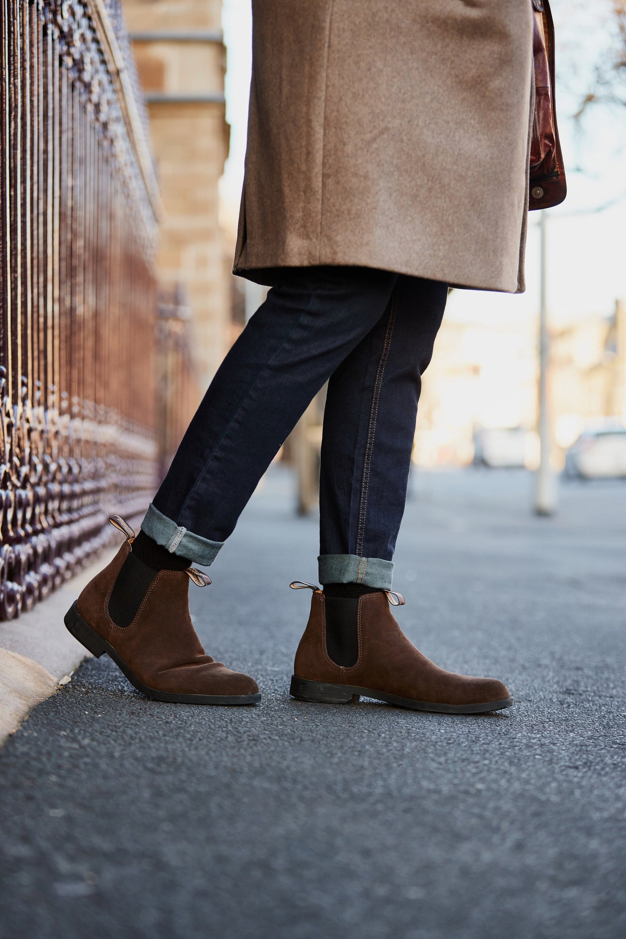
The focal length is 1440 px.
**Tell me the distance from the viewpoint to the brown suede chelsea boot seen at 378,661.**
About 196 centimetres.

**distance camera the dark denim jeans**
Close to 187 centimetres.

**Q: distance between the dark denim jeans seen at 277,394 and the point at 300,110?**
About 37 centimetres, straight-line.

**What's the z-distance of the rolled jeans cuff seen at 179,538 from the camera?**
Around 187 centimetres.

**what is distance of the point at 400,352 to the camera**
Maybe 201 centimetres.

